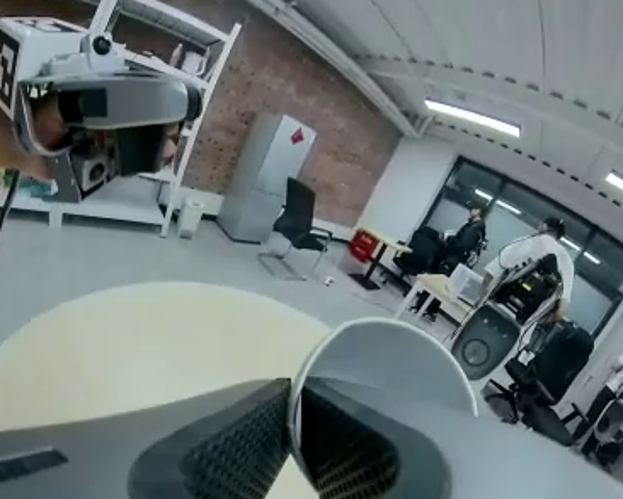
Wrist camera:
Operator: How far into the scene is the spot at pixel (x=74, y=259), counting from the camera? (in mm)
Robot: 1395 millimeters
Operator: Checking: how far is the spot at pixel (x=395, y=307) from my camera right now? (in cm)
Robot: 342.5 centimeters
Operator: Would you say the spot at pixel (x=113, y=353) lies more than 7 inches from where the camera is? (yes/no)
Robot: yes
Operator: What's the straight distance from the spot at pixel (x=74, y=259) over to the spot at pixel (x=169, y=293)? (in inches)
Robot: 59.6 inches
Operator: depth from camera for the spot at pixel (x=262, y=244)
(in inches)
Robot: 125.5 inches
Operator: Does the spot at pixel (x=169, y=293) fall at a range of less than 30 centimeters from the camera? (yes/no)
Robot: no
